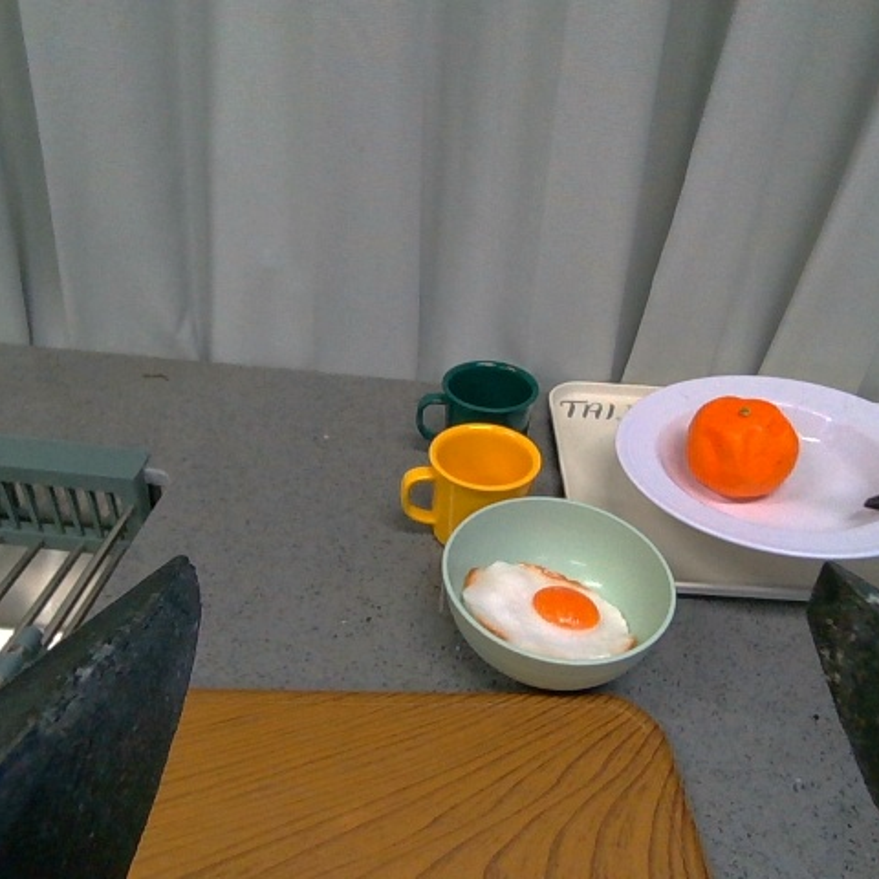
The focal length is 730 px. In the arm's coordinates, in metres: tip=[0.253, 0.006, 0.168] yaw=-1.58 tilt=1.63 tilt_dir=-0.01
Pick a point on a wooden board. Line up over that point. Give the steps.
Wooden board: at (282, 782)
Spot straight below the gripper: below the image
Offset right in the image ≈ -0.073 m
Offset up in the image ≈ 0.159 m
Image right, in the arm's axes = (cos(yaw), sin(yaw)) = (cos(-1.58), sin(-1.58)) = (-0.009, -1.000)
Image up, in the arm's axes = (-sin(yaw), cos(yaw)) = (1.000, -0.009)
Move = offset right · image right + offset up · image up = -0.073 · (-0.009, -1.000) + 0.159 · (1.000, -0.009) = (0.160, 0.072) m
Target = tip + move = (0.253, 0.006) + (0.160, 0.072) = (0.413, 0.078) m
Length of the move = √(0.160² + 0.072²) = 0.175 m
Lined up before the move (within 0.02 m)? 0.175 ≥ 0.02, so no
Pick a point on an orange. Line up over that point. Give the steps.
Orange: at (744, 444)
Spot straight below the gripper: below the image
Offset right in the image ≈ 0.209 m
Offset up in the image ≈ 0.364 m
Image right, in the arm's axes = (cos(yaw), sin(yaw)) = (cos(-1.58), sin(-1.58)) = (-0.009, -1.000)
Image up, in the arm's axes = (-sin(yaw), cos(yaw)) = (1.000, -0.009)
Move = offset right · image right + offset up · image up = 0.209 · (-0.009, -1.000) + 0.364 · (1.000, -0.009) = (0.362, -0.212) m
Target = tip + move = (0.253, 0.006) + (0.362, -0.212) = (0.615, -0.206) m
Length of the move = √(0.362² + (-0.212)²) = 0.420 m
Lined up before the move (within 0.02 m)? 0.420 ≥ 0.02, so no
